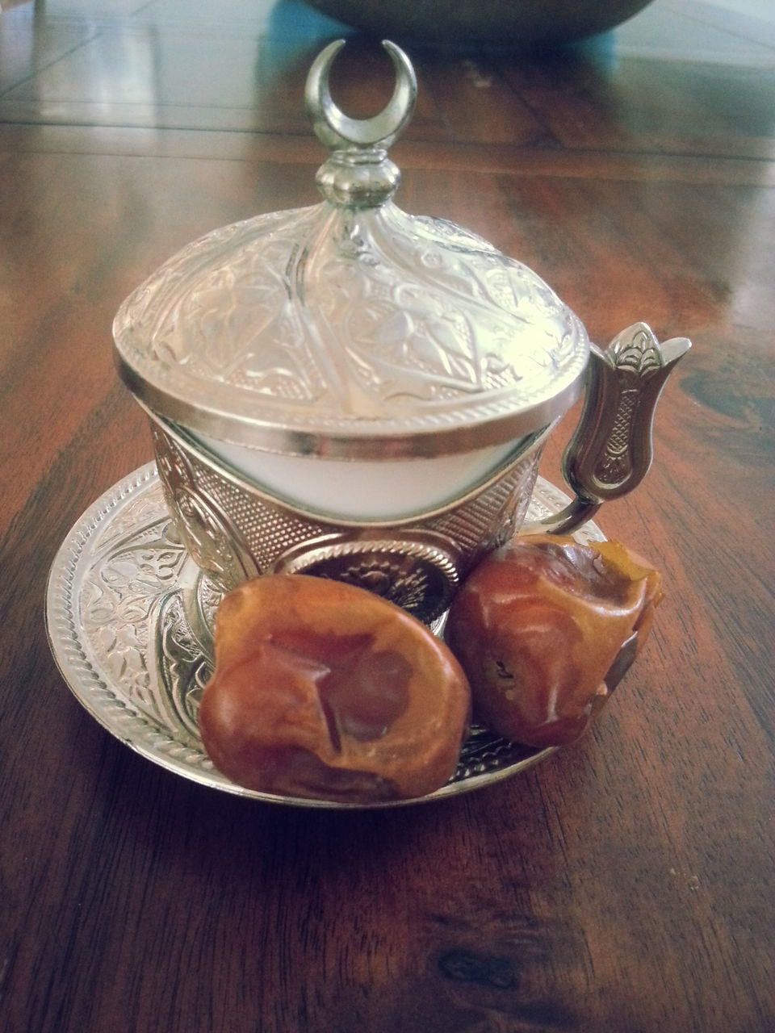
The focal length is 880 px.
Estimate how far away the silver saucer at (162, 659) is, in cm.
15.4
